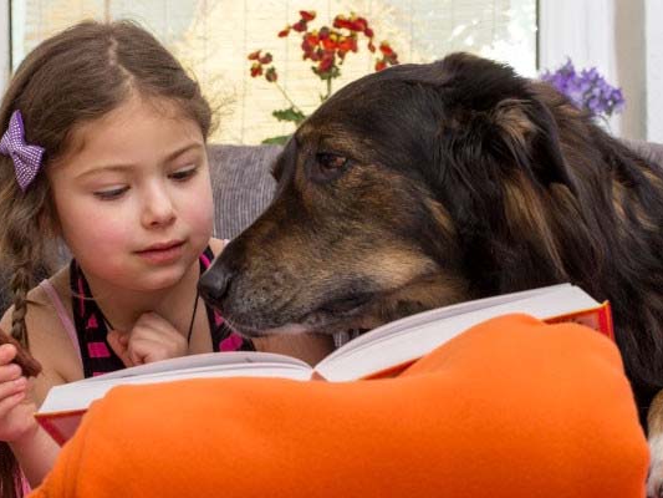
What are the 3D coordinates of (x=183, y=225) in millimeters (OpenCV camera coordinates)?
(-221, -34, 1580)

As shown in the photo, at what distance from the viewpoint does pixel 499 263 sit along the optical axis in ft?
4.95

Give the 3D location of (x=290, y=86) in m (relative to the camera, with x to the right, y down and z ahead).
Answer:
(-0.16, -0.62, 4.00)

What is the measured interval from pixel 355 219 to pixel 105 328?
52 centimetres

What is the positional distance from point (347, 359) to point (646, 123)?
2723 mm

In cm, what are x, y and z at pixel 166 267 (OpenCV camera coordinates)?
(-25, 3, 161)

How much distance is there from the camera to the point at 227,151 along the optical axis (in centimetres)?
245

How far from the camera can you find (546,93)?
1620mm

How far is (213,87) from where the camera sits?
388cm

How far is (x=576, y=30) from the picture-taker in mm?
3811

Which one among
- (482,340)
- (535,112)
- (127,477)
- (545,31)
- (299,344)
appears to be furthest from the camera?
(545,31)

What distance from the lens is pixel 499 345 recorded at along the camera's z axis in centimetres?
85

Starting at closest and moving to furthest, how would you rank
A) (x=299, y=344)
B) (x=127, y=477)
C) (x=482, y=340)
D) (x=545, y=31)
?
(x=127, y=477) < (x=482, y=340) < (x=299, y=344) < (x=545, y=31)

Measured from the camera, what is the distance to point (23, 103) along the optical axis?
1707 mm

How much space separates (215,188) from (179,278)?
70 centimetres

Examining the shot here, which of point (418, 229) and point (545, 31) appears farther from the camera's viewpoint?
point (545, 31)

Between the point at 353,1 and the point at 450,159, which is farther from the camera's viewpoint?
the point at 353,1

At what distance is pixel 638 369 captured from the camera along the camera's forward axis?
5.10 feet

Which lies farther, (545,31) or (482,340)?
(545,31)

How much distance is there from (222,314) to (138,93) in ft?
1.25

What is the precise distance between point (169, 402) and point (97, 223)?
812mm

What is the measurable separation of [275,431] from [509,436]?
0.56 feet

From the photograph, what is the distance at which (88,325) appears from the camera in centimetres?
178
